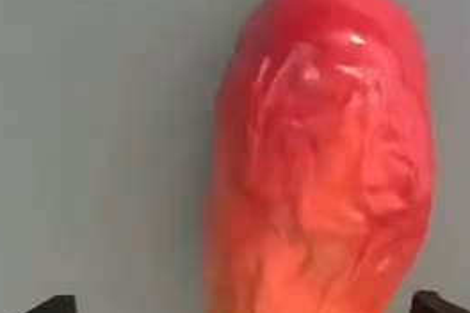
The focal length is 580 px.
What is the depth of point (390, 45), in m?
0.14
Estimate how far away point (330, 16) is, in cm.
13.4
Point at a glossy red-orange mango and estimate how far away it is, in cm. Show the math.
Location: (319, 267)
Opposite edges: (210, 191), (430, 211)
Size in the image = sqrt((430 - 210)^2 + (211 - 191)^2) = 221 px
Actual size: about 5.6 cm
Depth = focal length * actual size / size in the image = 580 * 5.6 / 221 = 14.7 cm
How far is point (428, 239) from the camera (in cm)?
19.4
